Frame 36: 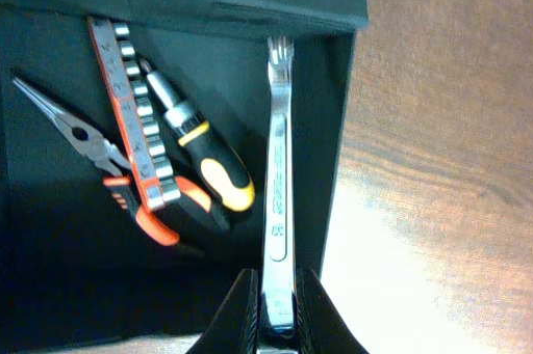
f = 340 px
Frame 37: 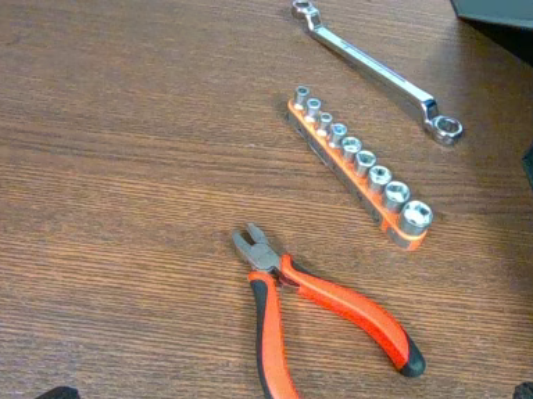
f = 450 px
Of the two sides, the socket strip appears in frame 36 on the left.
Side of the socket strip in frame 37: right.
